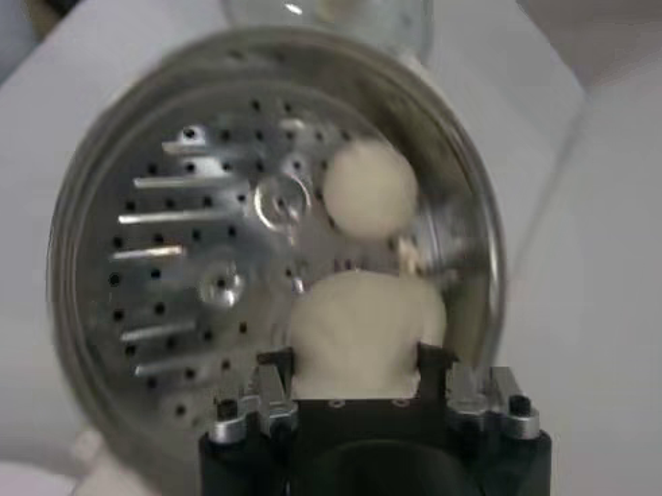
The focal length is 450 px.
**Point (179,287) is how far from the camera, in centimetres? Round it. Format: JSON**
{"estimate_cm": 30}

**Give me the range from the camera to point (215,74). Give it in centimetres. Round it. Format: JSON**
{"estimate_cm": 29}

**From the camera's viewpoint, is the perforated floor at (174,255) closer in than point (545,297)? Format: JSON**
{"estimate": true}

